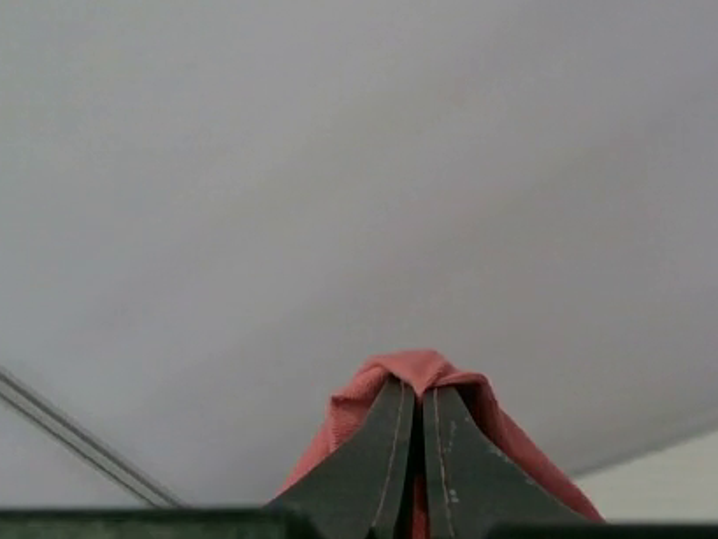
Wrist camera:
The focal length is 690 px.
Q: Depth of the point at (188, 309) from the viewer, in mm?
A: 894
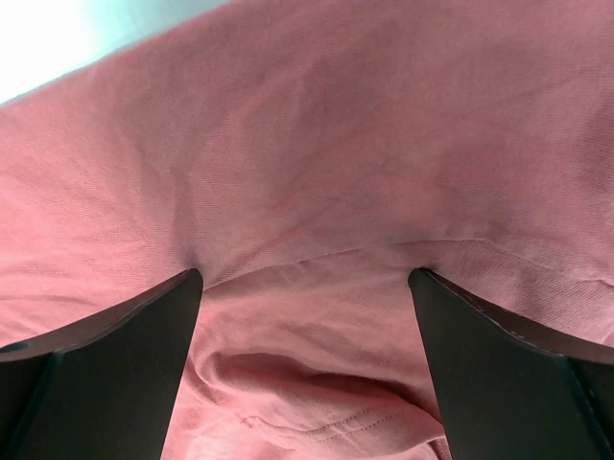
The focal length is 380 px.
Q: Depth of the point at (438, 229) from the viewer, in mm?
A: 126
